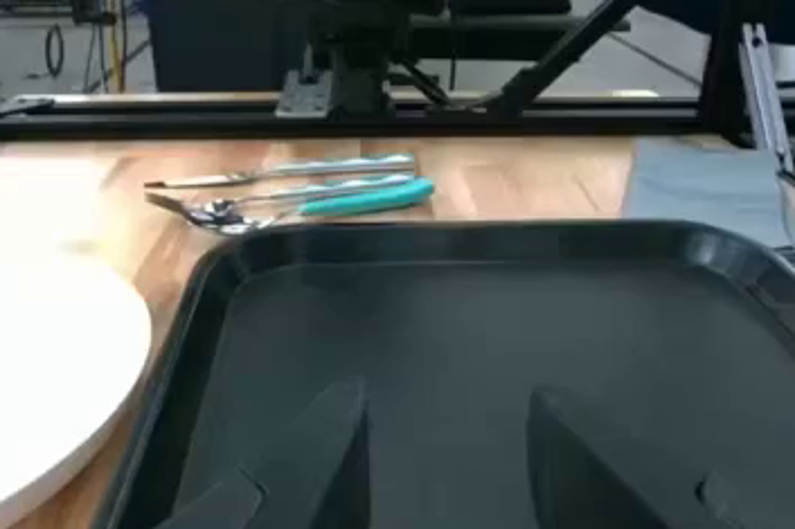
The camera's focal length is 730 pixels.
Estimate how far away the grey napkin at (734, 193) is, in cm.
54.1
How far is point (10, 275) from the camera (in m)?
0.44
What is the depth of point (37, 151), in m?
0.67
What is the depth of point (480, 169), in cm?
63.3
